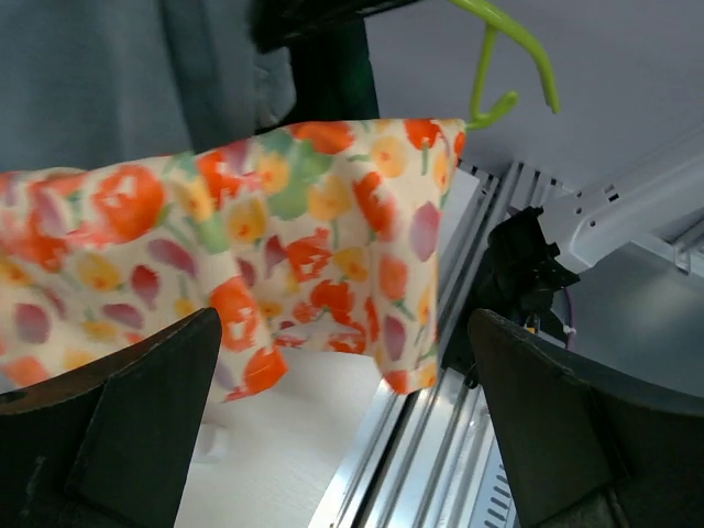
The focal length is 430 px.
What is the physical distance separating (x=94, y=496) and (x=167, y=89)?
0.909 ft

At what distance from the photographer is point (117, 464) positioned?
0.085 meters

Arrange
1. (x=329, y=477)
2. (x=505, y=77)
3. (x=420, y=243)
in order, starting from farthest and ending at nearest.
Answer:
(x=505, y=77) → (x=329, y=477) → (x=420, y=243)

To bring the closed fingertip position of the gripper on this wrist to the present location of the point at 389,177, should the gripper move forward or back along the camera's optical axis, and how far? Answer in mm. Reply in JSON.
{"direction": "forward", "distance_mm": 84}

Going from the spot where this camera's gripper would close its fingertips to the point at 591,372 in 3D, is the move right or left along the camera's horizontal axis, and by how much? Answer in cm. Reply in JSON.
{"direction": "right", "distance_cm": 5.3}

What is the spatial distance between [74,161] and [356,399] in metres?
0.330

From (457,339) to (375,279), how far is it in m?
0.281

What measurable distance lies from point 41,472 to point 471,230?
606 mm

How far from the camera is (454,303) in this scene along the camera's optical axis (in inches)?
21.28

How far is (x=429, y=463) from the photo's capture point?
0.422 meters

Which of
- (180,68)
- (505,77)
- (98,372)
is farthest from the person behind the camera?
(505,77)

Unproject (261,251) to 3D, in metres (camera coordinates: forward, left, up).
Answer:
(0.262, 0.056, 0.010)

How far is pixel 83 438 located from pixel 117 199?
182 millimetres

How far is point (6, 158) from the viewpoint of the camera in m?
0.341

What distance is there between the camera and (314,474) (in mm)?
394

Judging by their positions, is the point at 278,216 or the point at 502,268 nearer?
the point at 278,216

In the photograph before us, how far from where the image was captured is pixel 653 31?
52.0 centimetres

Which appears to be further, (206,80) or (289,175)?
(206,80)

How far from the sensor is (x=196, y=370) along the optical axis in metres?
0.128

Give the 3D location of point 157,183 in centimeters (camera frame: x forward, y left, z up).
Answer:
(22.7, 10.4, 4.5)

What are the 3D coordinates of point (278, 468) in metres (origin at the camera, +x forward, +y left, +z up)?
(0.391, 0.069, -0.183)

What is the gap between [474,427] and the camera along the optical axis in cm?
45.2

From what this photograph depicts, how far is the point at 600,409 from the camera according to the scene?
0.076m

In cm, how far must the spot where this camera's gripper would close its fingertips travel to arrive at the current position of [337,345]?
17.6

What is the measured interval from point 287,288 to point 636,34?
0.557 m

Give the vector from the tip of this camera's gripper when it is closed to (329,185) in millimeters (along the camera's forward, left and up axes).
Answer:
(93, 12, 66)

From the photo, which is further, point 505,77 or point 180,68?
point 505,77
